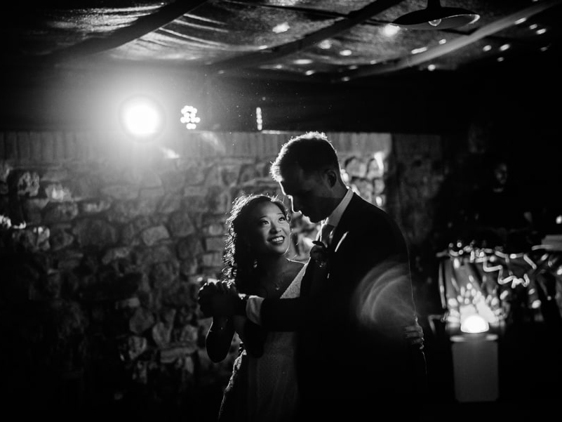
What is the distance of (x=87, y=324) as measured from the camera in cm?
470

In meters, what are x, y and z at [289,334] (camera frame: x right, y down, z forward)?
(0.04, 0.63, 3.27)

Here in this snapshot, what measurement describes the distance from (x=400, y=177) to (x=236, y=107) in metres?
1.79

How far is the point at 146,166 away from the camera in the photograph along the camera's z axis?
195 inches

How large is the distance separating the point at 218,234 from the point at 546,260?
9.18 feet

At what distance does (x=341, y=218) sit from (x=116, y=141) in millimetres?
2614

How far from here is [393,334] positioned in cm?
258

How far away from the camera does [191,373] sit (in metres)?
5.04

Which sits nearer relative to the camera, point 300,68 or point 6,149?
point 6,149

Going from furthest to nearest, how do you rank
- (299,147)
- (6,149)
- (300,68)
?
(300,68) > (6,149) > (299,147)

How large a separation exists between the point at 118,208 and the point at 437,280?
2884 mm

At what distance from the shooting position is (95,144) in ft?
15.6

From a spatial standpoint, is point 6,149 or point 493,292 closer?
point 6,149

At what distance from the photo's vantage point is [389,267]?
2.62m

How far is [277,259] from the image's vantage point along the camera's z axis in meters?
3.58

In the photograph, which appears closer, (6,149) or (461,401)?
(6,149)

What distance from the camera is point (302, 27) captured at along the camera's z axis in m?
3.99

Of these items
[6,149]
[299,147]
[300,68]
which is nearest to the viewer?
[299,147]

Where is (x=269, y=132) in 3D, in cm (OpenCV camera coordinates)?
(-10, -67, 548)

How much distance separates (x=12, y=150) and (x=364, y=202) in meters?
2.85

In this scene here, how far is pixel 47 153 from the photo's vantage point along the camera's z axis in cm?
460

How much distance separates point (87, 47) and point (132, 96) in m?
0.81

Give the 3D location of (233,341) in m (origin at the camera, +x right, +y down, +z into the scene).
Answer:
(-0.38, 1.06, 5.23)
